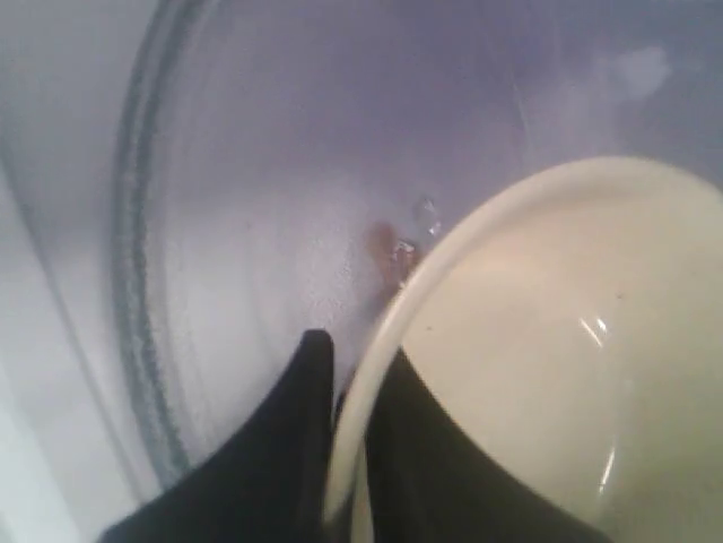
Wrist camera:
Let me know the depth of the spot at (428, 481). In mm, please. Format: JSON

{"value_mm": 73}

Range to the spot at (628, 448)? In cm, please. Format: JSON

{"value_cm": 15.5}

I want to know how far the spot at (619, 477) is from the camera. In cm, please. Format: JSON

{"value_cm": 15.4}

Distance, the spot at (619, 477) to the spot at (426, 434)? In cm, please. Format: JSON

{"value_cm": 9.9}

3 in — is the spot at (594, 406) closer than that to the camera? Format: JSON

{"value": false}

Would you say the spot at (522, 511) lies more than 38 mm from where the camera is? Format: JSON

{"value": true}

